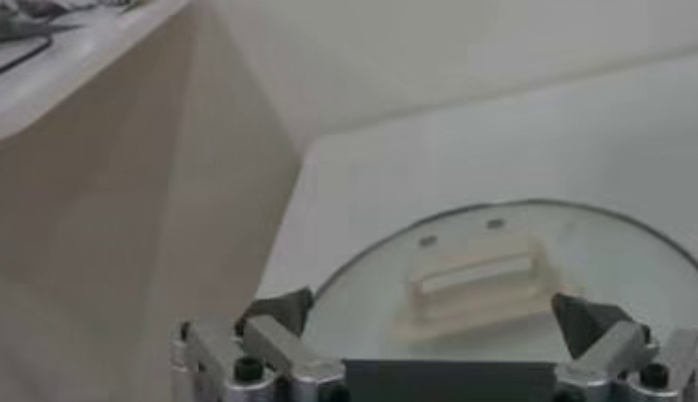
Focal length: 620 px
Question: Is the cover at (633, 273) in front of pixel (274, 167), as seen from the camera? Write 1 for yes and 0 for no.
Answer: 1

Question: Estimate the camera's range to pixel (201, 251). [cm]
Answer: It's roughly 83.8cm from the lens.

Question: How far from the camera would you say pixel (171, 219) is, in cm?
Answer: Pixel (171, 219) sits about 81.7cm away.

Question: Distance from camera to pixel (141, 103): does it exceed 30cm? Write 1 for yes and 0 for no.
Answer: 1

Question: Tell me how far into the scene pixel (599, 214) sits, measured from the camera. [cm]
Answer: It's 44.7cm away.

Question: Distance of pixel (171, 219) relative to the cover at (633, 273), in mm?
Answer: That's roughly 592mm.

